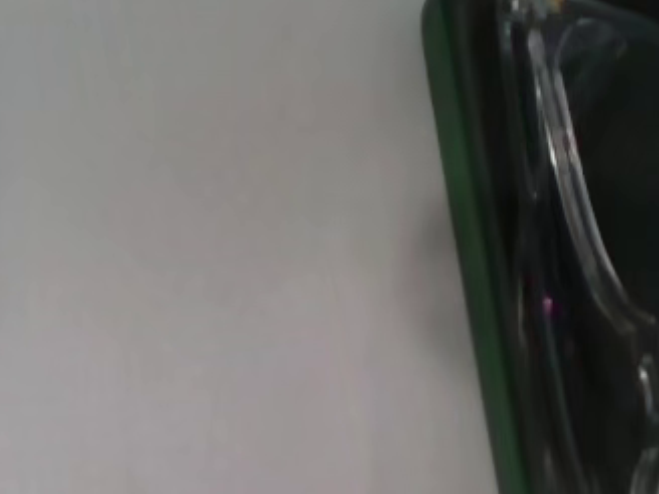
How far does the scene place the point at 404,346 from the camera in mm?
213

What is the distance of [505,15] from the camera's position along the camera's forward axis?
21.7 centimetres

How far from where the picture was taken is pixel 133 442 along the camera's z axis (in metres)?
0.201

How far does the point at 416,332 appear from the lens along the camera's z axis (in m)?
0.214

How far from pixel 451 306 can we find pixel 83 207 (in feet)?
0.218

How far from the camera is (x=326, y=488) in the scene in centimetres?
20.4

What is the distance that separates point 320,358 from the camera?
0.688ft

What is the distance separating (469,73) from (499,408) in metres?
0.059

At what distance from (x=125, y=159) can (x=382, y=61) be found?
51 mm

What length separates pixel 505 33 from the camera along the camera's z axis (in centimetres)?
21.7

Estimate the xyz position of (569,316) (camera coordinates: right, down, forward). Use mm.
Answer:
(41, 12, 206)

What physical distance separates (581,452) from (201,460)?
0.205ft

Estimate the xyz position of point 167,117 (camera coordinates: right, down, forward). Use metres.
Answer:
(-0.029, -0.023, 0.215)

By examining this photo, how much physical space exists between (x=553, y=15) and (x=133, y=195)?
0.081 m

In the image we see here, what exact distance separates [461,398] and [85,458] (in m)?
0.064

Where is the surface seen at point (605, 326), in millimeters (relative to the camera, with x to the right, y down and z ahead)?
(47, 13, 207)

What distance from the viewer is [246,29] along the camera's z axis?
8.73 inches

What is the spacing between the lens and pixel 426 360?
0.213 meters
